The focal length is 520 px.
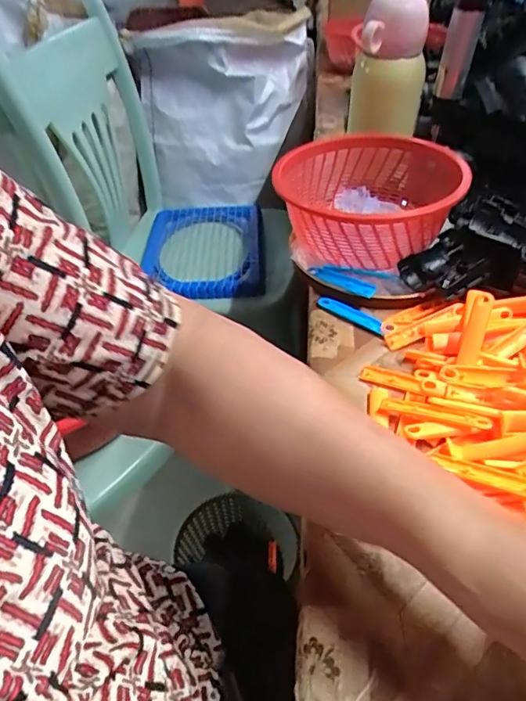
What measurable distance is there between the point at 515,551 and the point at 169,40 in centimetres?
112.0

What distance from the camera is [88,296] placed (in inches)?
9.95

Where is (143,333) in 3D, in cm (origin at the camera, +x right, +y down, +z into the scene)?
(-6.4, -0.9, 27.9)

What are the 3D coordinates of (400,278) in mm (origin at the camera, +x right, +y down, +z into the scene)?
(130, -68, 489)

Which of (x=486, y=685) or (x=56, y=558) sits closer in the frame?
(x=56, y=558)

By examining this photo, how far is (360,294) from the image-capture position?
474mm

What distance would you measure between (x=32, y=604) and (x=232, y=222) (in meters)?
1.06

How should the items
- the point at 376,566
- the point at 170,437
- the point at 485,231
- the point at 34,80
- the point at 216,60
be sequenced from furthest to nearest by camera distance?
the point at 216,60 → the point at 34,80 → the point at 485,231 → the point at 170,437 → the point at 376,566

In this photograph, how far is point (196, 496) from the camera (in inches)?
40.54

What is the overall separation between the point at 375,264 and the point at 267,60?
0.84 metres

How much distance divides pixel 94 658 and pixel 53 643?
45 millimetres

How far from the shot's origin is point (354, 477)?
0.25m

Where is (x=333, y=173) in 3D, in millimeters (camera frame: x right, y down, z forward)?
(81, -205, 598)

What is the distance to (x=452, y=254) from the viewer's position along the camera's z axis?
49.0cm

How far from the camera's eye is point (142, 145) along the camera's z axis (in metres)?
1.18

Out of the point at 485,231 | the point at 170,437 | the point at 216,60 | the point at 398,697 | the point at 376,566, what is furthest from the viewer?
the point at 216,60

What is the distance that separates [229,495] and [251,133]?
0.77 meters

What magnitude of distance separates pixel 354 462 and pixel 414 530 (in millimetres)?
41

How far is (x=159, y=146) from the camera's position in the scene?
3.896 ft

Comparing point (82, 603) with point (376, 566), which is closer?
point (82, 603)

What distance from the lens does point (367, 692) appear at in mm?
256

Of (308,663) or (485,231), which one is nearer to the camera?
(308,663)

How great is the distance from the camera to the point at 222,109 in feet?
3.64
